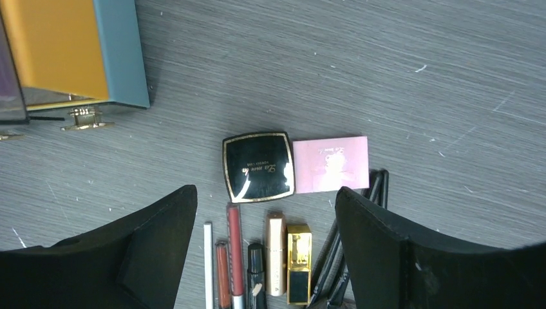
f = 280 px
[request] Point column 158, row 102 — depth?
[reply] I'd estimate 274 mm.
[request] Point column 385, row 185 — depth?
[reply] I'd estimate 280 mm.
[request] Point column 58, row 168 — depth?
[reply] I'd estimate 277 mm.
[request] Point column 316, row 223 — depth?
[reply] I'd estimate 290 mm.
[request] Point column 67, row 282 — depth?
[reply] I'd estimate 55 mm.
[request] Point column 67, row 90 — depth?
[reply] I'd estimate 156 mm.
